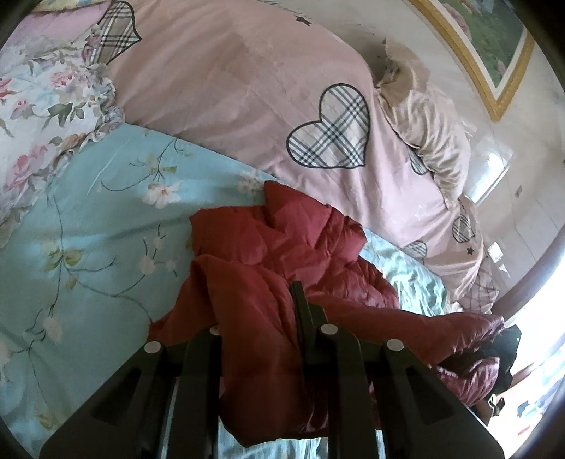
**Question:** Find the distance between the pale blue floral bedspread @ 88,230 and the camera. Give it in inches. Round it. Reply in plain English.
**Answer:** Along the camera's viewing axis, the pale blue floral bedspread @ 88,230 is 9 inches out.

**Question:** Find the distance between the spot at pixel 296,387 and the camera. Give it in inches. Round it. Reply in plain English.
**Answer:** Along the camera's viewing axis, the spot at pixel 296,387 is 3 inches out.

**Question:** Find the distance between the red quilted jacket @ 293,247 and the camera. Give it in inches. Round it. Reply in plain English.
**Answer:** Along the camera's viewing axis, the red quilted jacket @ 293,247 is 12 inches out.

